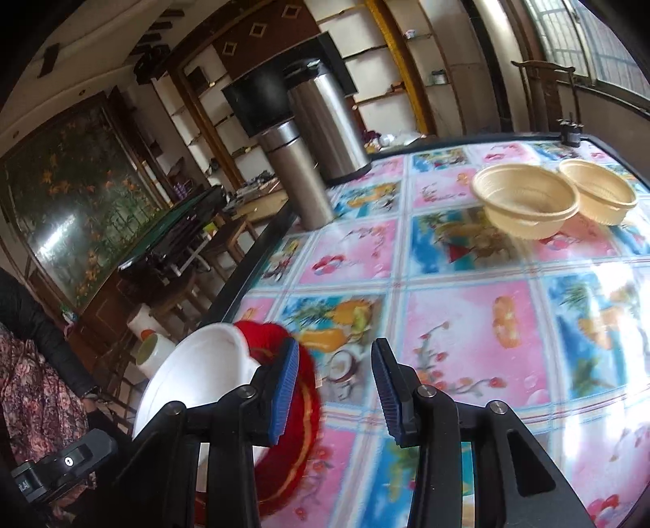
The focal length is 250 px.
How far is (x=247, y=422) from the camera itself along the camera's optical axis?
2.57 inches

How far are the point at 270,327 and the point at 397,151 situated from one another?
0.566m

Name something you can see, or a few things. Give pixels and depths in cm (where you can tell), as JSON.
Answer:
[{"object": "red plate", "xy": [292, 439], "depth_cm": 15.2}, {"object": "steel flask", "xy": [300, 179], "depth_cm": 36.8}, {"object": "larger steel thermos", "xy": [328, 118], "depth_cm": 45.3}, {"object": "white plate", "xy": [195, 374]}]

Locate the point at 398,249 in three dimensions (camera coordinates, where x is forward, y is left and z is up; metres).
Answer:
(0.297, -0.081, 0.036)

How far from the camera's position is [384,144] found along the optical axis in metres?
1.944

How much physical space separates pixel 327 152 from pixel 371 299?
391mm

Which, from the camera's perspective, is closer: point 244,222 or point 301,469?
point 301,469

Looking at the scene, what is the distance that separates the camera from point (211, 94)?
195.1 cm

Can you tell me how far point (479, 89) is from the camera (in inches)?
51.98

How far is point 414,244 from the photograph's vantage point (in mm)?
292

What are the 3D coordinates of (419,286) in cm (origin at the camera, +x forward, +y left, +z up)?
(24.3, -8.9, -0.7)

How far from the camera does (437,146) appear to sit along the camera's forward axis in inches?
20.20

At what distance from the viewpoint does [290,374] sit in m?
0.098

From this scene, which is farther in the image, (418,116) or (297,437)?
(418,116)

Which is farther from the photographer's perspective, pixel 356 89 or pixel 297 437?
pixel 356 89

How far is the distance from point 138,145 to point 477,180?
3.703m

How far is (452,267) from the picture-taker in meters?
0.241

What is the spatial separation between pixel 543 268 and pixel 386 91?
2.277m
